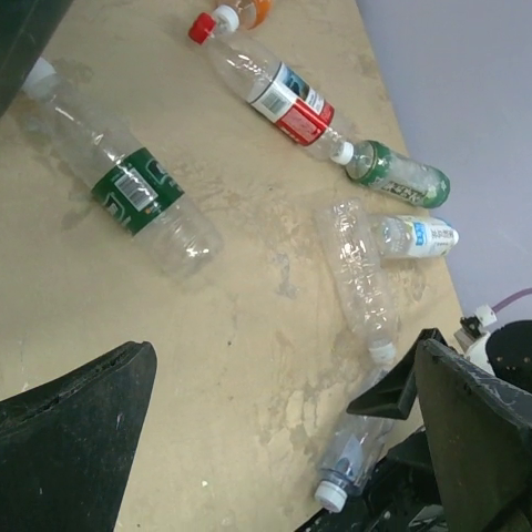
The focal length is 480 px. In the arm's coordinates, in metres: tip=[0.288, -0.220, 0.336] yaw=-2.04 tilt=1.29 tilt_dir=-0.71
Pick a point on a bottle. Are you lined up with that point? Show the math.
Bottle: pixel (112, 163)
Spot straight below the gripper: (39, 407)
Gap right in the image ≈ 0.008 m
Gap up in the image ≈ 0.199 m
Image right, in the arm's axes = (cos(yaw), sin(yaw)) = (cos(-2.04), sin(-2.04)) = (-0.452, -0.892)
Image up, in the arm's axes = (-sin(yaw), cos(yaw)) = (0.892, -0.452)
Move = gap right * image right + gap up * image up = 0.008 * (-0.452, -0.892) + 0.199 * (0.892, -0.452) = (0.174, -0.097) m
Goal = tip + move = (0.288, -0.220) + (0.174, -0.097) = (0.462, -0.317) m
Distance to move = sqrt(0.174^2 + (-0.097)^2) = 0.199 m
Lined up (within 0.02 m)? 0.199 >= 0.02, so no
